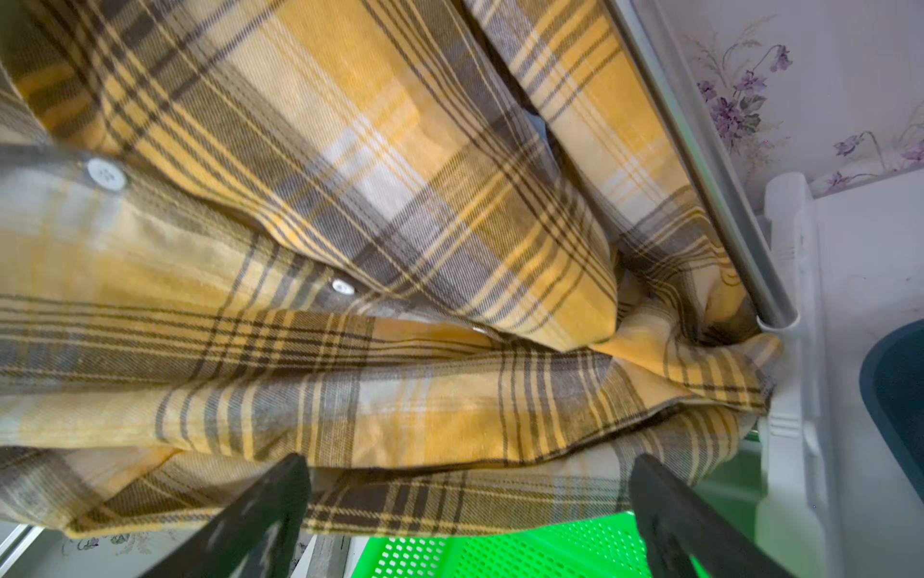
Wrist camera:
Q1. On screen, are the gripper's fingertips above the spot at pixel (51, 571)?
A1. Yes.

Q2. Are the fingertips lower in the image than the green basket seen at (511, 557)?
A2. No.

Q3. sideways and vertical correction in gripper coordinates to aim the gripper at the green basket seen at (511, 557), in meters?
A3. 0.045m to the right, 0.283m down.

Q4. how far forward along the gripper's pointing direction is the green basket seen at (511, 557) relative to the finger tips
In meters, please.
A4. 0.116m.

